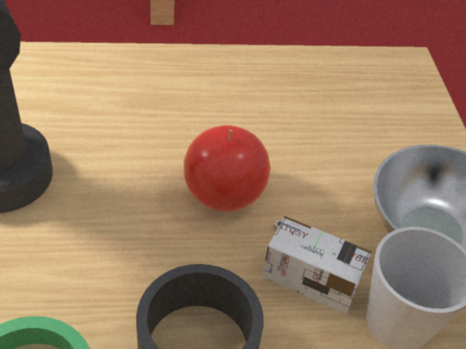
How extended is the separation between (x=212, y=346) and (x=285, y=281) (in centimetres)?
8.2

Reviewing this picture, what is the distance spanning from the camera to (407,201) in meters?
0.61

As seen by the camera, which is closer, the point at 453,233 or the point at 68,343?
the point at 68,343

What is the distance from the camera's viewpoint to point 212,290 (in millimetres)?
508

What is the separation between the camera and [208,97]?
0.70 metres

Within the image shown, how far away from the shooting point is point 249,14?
2151mm

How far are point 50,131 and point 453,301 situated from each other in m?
0.41

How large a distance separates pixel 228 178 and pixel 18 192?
18.2 cm

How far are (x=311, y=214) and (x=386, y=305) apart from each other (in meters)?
0.15

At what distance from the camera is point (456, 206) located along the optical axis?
0.61m

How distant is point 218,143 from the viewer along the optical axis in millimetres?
555

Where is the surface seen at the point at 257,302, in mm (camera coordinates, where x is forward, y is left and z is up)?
(478, -18, -94)

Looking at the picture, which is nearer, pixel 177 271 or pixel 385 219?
pixel 177 271

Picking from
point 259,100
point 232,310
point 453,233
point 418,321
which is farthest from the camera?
point 259,100

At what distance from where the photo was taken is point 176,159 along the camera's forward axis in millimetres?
637

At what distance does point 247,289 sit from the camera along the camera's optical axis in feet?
1.59

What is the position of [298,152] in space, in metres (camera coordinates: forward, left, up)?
(0.657, -0.066, 0.022)
